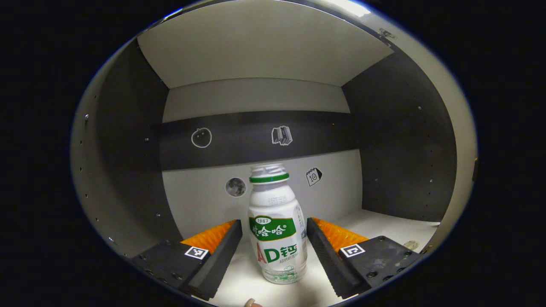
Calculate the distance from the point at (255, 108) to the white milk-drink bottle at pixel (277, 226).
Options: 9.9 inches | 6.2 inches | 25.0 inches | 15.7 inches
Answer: 9.9 inches
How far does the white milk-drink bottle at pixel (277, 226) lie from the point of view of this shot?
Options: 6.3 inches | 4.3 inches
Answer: 4.3 inches
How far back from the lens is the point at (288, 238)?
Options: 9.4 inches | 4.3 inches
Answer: 4.3 inches
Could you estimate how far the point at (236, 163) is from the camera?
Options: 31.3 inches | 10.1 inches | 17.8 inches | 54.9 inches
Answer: 10.1 inches
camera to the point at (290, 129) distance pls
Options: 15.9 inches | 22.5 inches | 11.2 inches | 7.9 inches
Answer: 11.2 inches
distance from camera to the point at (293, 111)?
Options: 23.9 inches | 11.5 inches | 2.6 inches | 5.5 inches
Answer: 11.5 inches
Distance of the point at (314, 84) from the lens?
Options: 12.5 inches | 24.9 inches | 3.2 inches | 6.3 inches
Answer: 12.5 inches
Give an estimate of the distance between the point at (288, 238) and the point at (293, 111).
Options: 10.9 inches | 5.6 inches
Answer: 10.9 inches
